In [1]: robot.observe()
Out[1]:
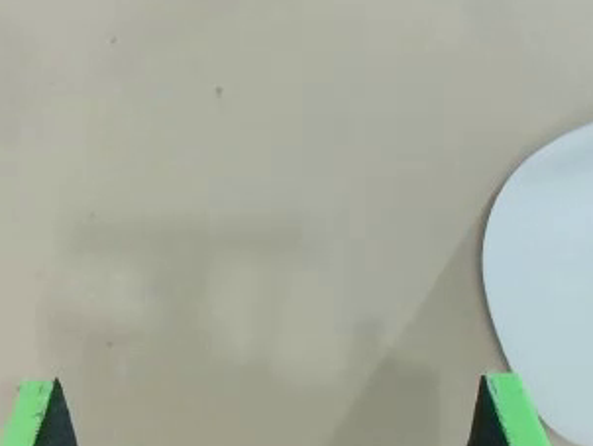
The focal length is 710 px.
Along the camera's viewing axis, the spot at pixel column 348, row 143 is 25.9 centimeters out.
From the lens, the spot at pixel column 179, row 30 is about 25.2 centimeters away.
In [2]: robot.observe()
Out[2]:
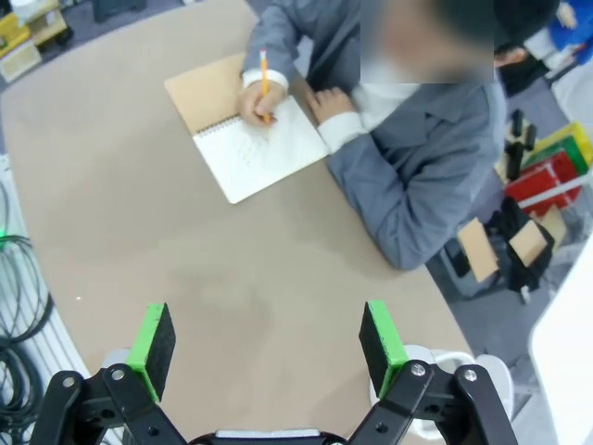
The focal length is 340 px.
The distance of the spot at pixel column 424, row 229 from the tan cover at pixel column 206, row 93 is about 45.4 centimeters.
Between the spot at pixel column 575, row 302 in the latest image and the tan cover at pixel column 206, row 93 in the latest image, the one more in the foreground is the tan cover at pixel column 206, row 93 in the latest image.
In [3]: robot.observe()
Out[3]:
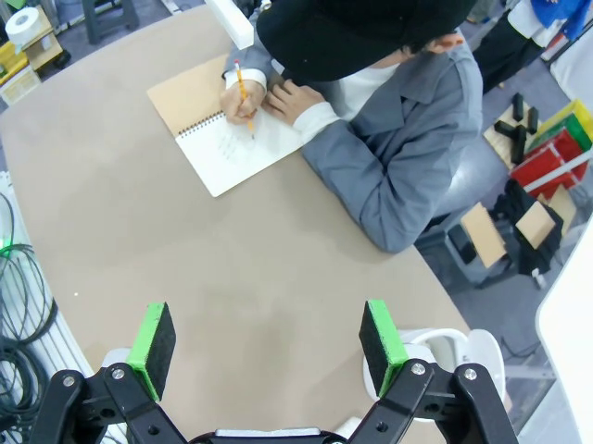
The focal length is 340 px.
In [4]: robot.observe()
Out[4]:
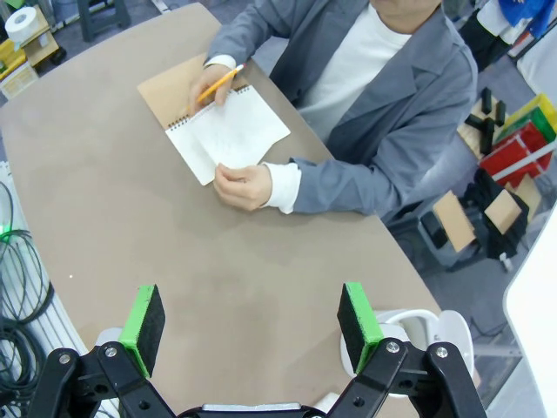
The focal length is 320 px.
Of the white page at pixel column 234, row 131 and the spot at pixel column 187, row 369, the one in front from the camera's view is the spot at pixel column 187, row 369.
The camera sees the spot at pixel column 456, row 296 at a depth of 155.8 centimeters.
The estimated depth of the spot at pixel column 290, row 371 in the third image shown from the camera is 50.8 centimeters.
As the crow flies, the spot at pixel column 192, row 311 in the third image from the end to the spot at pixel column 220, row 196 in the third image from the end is 18.7 centimeters.
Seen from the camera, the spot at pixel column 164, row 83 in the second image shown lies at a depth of 56.2 centimeters.
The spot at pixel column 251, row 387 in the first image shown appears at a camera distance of 24.5 centimeters.
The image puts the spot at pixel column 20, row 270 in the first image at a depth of 23.6 centimeters.
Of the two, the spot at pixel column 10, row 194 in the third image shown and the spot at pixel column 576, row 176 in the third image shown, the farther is the spot at pixel column 576, row 176 in the third image shown.
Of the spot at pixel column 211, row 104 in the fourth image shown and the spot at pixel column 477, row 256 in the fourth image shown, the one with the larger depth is the spot at pixel column 477, row 256 in the fourth image shown.
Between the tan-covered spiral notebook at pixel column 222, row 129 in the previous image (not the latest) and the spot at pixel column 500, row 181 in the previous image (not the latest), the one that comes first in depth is the tan-covered spiral notebook at pixel column 222, row 129 in the previous image (not the latest).
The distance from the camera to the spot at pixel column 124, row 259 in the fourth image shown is 50.2 centimeters.
